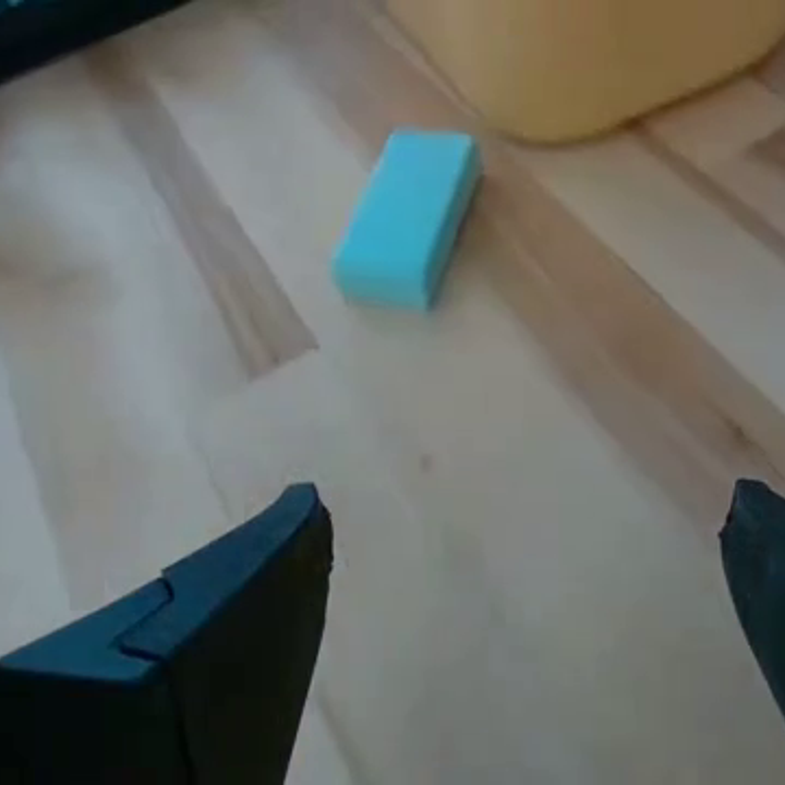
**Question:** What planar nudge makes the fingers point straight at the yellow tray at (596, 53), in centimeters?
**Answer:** right by 3.0, up by 8.1

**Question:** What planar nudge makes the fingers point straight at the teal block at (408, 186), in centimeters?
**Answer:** left by 2.6, up by 4.3

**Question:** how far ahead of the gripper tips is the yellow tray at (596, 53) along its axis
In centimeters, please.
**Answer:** 13.4

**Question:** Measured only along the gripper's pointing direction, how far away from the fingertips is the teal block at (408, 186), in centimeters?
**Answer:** 13.0

